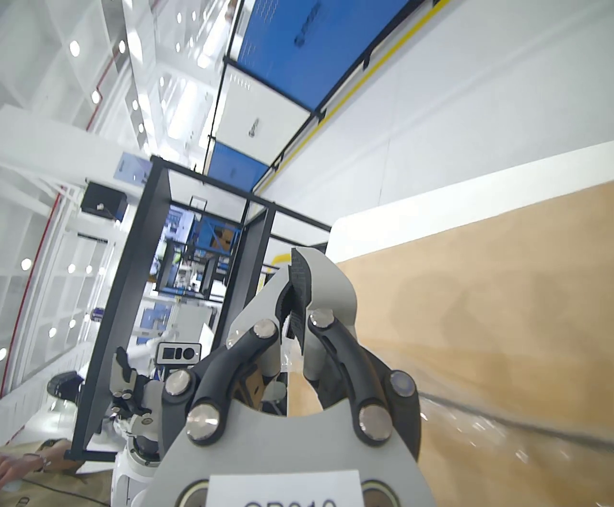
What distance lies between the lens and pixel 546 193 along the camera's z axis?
235 millimetres

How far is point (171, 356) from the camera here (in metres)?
0.341

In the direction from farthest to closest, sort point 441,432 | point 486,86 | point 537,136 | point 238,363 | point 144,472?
point 486,86
point 537,136
point 144,472
point 441,432
point 238,363

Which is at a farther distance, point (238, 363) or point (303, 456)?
point (238, 363)

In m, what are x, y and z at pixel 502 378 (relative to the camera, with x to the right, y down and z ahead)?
(0.106, 0.065, 0.113)

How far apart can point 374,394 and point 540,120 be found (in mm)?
1135

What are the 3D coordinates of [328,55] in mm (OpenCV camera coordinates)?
(242, -1564, 1747)

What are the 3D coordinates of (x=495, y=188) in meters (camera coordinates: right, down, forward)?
(0.261, -0.085, 0.290)

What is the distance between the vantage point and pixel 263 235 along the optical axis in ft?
2.420

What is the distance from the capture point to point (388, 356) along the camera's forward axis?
17.8 cm

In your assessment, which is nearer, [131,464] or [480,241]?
[480,241]

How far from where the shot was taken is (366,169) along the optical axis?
1458mm

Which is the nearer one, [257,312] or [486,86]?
[257,312]

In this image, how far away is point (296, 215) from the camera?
2.618 ft

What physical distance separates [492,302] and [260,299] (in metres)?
0.134

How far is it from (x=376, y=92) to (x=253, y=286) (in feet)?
5.462

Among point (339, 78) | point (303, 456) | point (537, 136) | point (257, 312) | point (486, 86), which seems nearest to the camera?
point (303, 456)

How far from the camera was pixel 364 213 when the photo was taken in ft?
1.753

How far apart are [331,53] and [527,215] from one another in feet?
7.282

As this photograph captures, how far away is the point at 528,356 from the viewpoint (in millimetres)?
106

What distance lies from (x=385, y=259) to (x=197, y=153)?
4.980 m

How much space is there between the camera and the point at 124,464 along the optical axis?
0.894 feet

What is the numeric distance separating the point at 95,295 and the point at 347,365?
5.791 metres
